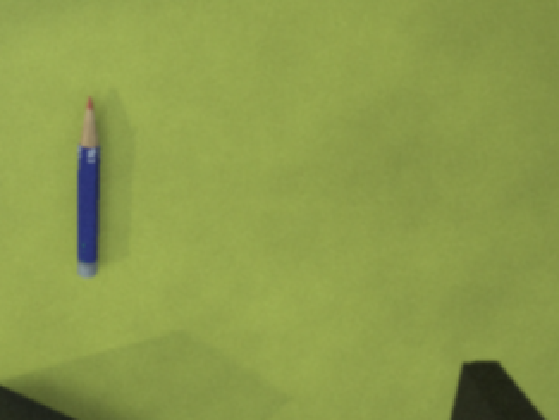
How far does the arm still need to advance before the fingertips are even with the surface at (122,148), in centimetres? 15
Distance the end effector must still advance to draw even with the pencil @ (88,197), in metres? 0.14
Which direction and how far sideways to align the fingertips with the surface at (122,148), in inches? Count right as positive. -2
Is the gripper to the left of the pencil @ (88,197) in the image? No.
